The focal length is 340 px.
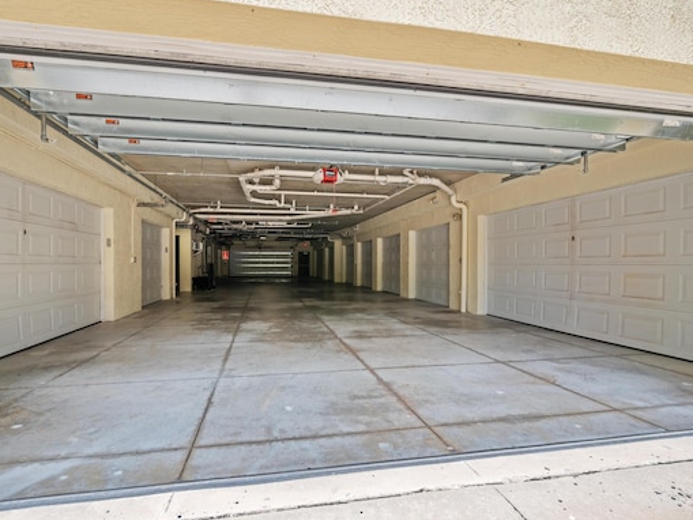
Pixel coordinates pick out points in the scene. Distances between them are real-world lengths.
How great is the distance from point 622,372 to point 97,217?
23.7 feet

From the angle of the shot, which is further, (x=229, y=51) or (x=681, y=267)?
(x=681, y=267)

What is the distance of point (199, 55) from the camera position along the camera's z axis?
1.43 m

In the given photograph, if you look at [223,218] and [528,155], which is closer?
[528,155]

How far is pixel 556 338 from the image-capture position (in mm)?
4946

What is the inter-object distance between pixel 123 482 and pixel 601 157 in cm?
575

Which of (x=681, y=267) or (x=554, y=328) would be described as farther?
(x=554, y=328)

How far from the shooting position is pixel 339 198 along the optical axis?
27.0 ft

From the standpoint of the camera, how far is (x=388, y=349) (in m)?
4.18

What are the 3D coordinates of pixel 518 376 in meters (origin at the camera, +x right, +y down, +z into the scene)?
(1.53, 1.06, 3.25)

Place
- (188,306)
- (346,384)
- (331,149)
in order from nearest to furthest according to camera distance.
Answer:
(346,384) < (331,149) < (188,306)

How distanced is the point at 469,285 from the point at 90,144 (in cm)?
665

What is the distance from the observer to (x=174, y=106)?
8.77 feet

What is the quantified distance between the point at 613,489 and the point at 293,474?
1.45 meters

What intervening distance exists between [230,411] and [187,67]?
6.92 ft

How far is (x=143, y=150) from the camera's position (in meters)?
3.68

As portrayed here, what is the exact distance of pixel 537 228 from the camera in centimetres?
575

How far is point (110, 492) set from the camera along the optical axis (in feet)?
4.76

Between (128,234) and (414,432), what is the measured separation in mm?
6473

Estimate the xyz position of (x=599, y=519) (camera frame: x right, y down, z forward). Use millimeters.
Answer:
(998, 1034, 1456)

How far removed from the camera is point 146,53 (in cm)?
139

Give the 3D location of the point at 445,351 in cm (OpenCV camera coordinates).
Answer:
(112, 106, 409)

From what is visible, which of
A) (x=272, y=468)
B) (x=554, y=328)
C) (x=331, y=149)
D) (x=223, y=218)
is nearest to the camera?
(x=272, y=468)
